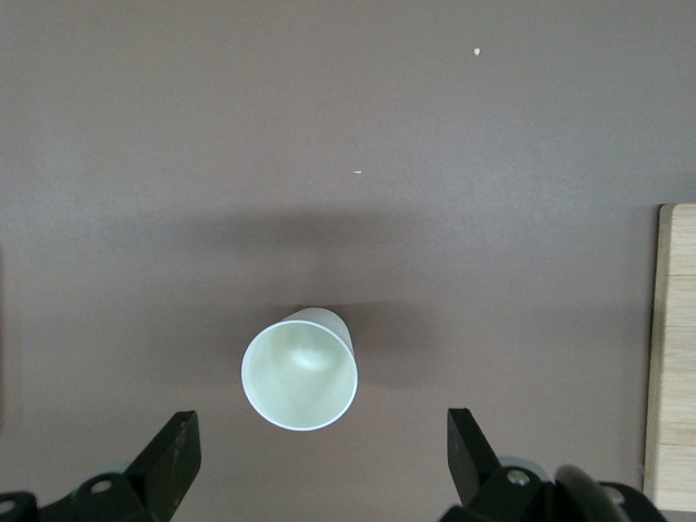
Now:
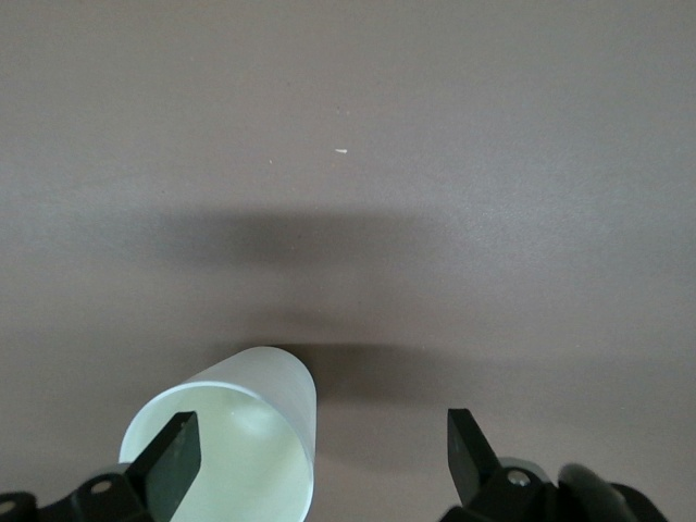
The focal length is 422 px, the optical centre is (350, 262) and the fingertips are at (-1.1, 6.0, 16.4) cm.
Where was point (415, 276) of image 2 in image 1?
[413, 254]
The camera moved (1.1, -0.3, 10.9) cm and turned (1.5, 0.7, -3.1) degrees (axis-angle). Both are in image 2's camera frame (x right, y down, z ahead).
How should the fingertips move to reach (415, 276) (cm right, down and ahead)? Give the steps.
Same point in image 1: (413, 254)
Lens distortion: small
Corrected for the turn = (413, 254) rotated by (-1.5, -0.7, 3.1) degrees = (408, 268)
Parallax in y = 268 − 276 = -8 px, too small to triangulate
Depth ≈ 22.9 cm
Right of the camera = (x − centre x) × depth ÷ focal length = (415 − 350) × 22.9 ÷ 422 = 3.5 cm
Down from the camera = (y − centre y) × depth ÷ focal length = (276 − 262) × 22.9 ÷ 422 = 0.8 cm
Offset = (right, down, depth) − fingertips = (3.5, 0.8, 22.9) − (-1.1, 6.0, 16.4) = (4.6, -5.2, 6.5) cm
Would closing now pinch that exact spot? no
